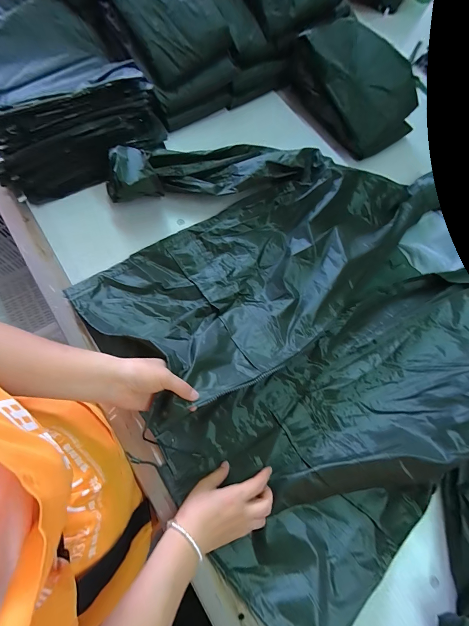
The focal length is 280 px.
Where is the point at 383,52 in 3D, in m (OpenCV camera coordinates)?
(0.359, -0.627, 0.666)

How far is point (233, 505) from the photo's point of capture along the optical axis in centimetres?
35.5

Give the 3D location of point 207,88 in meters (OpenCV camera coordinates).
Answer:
(-0.061, -0.509, 0.625)

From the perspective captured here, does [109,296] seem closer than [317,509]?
No

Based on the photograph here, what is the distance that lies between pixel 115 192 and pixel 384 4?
111.8 cm

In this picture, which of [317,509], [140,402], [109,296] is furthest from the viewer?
[109,296]

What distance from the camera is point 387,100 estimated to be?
25.88 inches

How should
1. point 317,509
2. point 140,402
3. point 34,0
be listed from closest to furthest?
point 140,402, point 317,509, point 34,0

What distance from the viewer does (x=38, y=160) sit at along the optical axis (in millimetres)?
501

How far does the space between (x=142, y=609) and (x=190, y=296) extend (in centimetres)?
40.0

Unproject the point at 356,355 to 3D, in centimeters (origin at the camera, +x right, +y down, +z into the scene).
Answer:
(21.7, 7.6, 49.6)

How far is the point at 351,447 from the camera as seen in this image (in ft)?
1.432

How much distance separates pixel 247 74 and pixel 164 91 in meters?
0.207

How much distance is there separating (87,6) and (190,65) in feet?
0.752

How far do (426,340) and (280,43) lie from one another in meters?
0.778

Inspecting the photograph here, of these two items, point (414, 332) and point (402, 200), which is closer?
point (414, 332)

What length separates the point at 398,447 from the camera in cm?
41.6

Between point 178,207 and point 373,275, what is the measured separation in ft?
1.402

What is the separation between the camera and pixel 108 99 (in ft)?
1.670

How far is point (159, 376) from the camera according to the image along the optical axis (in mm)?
348

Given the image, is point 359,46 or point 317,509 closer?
point 317,509

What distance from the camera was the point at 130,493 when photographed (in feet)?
1.283

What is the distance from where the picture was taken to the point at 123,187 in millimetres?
477
